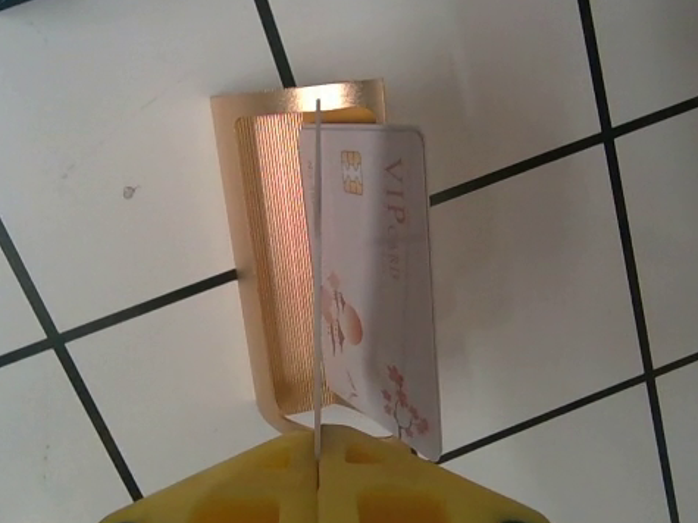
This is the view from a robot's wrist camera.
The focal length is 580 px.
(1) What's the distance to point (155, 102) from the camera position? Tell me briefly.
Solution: Roughly 17.1 centimetres.
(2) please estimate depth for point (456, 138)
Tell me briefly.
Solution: 19.6 centimetres from the camera.
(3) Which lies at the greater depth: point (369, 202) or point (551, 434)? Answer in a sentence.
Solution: That would be point (551, 434).
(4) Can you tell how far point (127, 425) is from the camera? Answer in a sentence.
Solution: The camera is 19.8 centimetres from point (127, 425).
